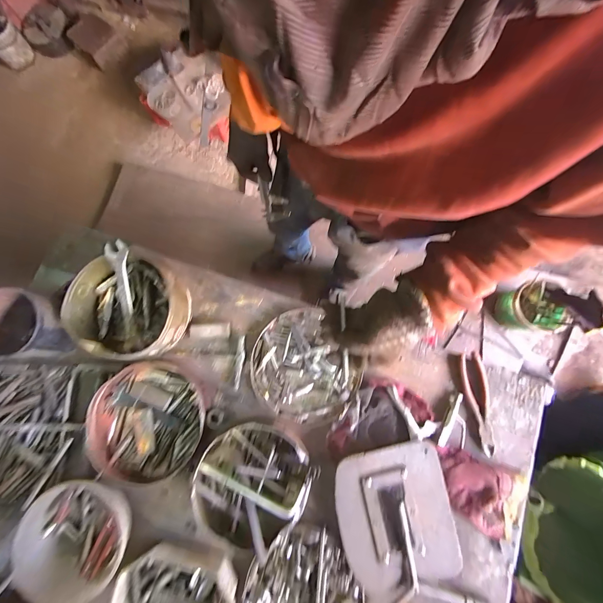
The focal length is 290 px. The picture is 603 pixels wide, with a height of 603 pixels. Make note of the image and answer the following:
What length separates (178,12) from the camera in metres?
1.535

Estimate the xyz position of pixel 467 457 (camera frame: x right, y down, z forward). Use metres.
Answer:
(0.288, 0.271, 0.508)

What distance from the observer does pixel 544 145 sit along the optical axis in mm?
173

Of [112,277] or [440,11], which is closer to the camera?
[440,11]

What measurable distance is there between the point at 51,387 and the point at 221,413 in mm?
318

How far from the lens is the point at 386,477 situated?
0.477 m

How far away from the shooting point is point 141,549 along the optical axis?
0.481 metres

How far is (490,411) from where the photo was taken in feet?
1.699

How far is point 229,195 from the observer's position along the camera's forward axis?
1368mm

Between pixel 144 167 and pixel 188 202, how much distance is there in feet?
1.084

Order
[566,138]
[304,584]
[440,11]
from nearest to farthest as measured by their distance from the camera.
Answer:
1. [440,11]
2. [566,138]
3. [304,584]

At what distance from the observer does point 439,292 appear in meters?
0.361

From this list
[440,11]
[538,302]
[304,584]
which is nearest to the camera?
[440,11]

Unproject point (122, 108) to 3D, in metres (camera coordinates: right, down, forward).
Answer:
(-0.925, -0.999, 1.512)

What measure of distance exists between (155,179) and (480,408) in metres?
1.534

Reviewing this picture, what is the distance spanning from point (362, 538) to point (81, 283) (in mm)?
644

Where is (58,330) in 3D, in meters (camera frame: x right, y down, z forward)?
(-0.423, 0.050, 0.508)

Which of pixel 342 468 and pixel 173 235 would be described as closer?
pixel 342 468

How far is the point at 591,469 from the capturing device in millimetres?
671

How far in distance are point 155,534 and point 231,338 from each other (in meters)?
0.349

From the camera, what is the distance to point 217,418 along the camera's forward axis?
520 mm

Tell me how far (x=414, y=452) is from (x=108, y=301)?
0.613 metres

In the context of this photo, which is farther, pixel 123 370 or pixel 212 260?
pixel 212 260
